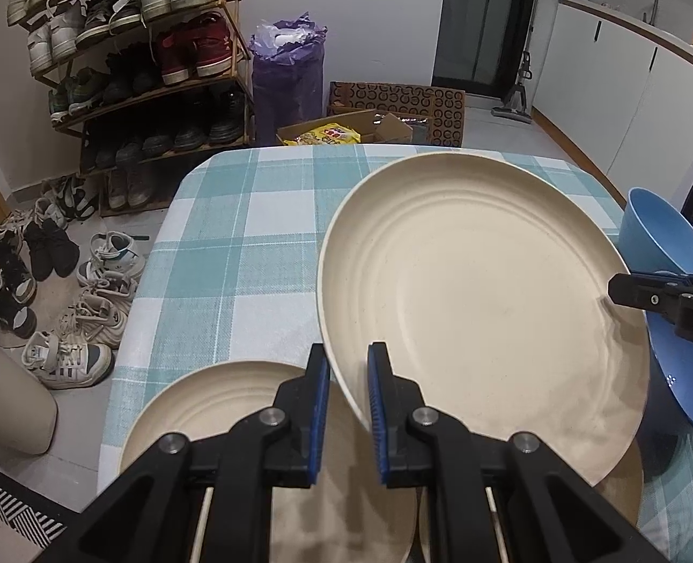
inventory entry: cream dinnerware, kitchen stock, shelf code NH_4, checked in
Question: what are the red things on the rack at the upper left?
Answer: they're a pair of red shoes.

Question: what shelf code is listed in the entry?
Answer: NH_4

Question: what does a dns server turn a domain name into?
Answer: an ip address

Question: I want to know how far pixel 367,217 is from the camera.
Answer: Roughly 0.164 m.

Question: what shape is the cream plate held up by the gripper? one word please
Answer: round

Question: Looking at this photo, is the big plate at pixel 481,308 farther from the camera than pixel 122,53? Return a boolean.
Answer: False

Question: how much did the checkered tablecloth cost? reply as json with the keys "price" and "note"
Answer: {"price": null, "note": "can't tell the price from a photo"}

